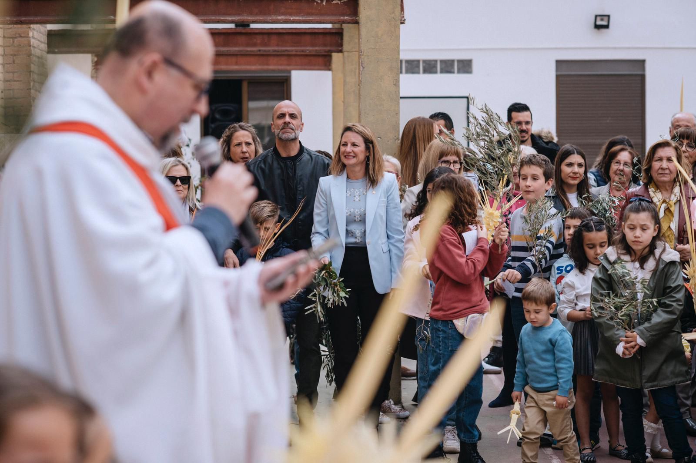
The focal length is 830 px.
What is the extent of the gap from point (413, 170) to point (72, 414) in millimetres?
5625

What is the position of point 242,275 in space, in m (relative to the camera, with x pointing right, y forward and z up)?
(-0.24, 1.92, -0.10)

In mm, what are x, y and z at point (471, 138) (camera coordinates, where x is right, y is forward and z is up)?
(887, 5980, 671)

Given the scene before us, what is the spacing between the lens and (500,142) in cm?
604

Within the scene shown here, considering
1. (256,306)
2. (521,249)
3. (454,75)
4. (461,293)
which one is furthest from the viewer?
(454,75)

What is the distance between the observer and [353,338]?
5.97 m

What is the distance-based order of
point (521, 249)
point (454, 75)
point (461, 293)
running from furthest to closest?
point (454, 75) > point (521, 249) > point (461, 293)

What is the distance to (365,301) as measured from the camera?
5996 mm

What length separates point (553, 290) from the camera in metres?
5.36

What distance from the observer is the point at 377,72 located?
6785 mm

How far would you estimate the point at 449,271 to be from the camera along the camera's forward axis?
5.34 meters

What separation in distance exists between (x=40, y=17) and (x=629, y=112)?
14024mm

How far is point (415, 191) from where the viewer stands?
6.49 metres

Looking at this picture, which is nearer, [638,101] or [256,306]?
[256,306]

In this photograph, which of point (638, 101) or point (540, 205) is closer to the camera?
point (540, 205)

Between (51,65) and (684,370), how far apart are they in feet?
15.7

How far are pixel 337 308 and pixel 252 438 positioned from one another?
406 centimetres

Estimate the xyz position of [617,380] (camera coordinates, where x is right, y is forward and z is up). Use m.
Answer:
(1.73, 5.35, -0.96)

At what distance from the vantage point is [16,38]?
166 cm

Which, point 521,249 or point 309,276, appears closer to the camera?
point 309,276

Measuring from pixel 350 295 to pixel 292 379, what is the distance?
2.21 meters

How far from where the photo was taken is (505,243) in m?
6.04

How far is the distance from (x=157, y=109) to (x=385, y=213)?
163 inches
